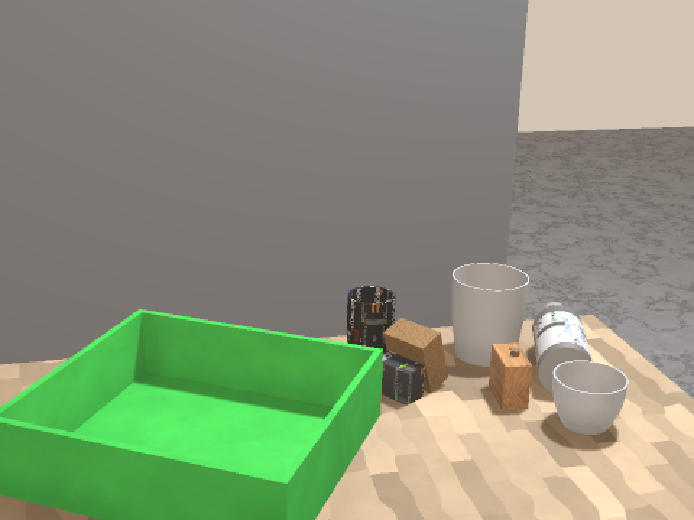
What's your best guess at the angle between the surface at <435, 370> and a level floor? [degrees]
About 90 degrees
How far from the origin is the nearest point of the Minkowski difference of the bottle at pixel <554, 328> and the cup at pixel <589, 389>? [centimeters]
About 2.0 centimetres
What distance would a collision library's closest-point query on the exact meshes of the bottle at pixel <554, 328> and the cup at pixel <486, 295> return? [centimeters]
About 1.7 centimetres
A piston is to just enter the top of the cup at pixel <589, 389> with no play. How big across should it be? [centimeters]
About 8.0 centimetres
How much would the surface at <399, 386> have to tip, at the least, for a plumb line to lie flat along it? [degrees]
About 0 degrees
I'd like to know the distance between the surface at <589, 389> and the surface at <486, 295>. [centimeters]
About 16.8 centimetres
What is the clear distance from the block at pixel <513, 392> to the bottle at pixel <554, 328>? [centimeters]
About 2.0 centimetres
